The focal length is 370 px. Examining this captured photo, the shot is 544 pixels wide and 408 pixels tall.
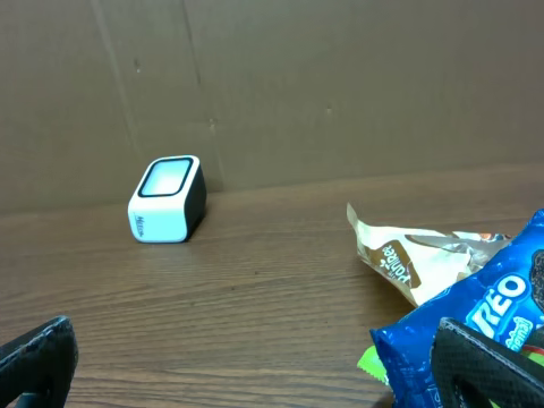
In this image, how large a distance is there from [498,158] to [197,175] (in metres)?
0.472

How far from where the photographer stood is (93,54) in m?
0.578

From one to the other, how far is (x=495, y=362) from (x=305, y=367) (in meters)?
0.253

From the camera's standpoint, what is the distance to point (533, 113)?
1.852ft

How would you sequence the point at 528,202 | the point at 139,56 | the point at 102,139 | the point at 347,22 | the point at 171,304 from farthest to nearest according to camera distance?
the point at 102,139 → the point at 139,56 → the point at 347,22 → the point at 528,202 → the point at 171,304

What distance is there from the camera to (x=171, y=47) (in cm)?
56.4

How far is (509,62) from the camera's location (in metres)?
0.536

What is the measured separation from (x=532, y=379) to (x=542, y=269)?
214 mm

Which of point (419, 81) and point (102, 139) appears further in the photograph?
point (102, 139)

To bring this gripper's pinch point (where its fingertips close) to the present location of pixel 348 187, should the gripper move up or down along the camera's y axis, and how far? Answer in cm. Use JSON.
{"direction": "up", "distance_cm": 6.1}

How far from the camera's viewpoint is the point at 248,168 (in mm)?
640

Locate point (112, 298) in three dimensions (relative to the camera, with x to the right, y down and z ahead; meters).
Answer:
(-0.187, 0.111, 0.421)

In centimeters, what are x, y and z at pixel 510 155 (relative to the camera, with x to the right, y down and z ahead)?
(37.4, -7.6, 59.4)

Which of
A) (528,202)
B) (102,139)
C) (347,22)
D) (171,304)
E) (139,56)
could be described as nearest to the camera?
(171,304)

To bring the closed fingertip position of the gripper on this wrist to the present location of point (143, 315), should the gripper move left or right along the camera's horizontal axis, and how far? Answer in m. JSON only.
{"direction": "left", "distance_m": 0.133}

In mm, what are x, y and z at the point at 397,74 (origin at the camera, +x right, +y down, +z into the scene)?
(186, -193, 555)

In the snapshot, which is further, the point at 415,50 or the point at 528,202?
the point at 415,50

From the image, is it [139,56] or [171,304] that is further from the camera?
[139,56]

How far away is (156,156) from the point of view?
2.119 feet

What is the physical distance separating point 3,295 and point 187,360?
307 millimetres

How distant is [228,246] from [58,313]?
0.216 metres

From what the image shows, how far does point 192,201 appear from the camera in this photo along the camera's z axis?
52.4cm

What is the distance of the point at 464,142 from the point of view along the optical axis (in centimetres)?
59.1

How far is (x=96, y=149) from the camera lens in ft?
2.131

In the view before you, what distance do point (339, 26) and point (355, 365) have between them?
45.2 centimetres

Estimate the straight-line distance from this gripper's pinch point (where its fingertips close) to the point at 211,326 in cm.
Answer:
28.4

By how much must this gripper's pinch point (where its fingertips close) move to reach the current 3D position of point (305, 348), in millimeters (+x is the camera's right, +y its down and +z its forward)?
(34, 91, 226)
